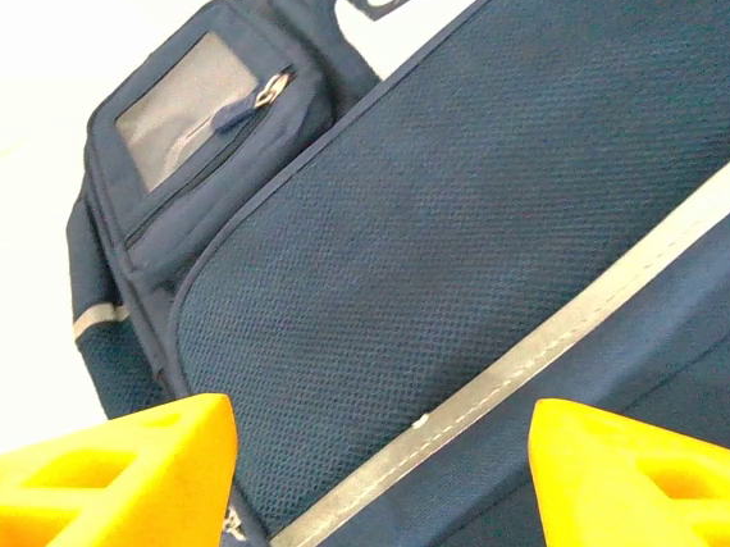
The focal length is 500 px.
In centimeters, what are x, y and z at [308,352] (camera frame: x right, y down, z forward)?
(-1.6, 2.3, 14.5)

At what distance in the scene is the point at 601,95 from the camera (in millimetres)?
133

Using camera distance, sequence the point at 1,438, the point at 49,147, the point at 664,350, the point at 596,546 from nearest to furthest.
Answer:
the point at 596,546, the point at 664,350, the point at 1,438, the point at 49,147

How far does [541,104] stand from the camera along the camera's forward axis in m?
0.139

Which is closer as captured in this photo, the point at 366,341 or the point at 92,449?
the point at 92,449

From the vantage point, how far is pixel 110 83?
0.446 meters

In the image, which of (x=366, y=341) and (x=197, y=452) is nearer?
(x=197, y=452)

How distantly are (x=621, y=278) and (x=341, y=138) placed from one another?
98 millimetres

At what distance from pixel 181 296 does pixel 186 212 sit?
49 millimetres

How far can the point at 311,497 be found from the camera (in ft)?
0.432

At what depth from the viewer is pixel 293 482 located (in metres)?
0.134

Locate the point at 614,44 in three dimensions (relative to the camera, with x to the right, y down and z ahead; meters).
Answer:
(0.070, -0.064, 0.137)

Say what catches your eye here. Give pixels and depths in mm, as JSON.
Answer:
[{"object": "student bag", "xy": [482, 219], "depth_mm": 136}]

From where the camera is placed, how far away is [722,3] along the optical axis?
0.129 m

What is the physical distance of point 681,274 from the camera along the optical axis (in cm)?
10.8

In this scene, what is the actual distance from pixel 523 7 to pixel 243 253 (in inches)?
4.67

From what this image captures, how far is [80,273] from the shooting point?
0.281 metres

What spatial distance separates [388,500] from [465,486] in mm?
20
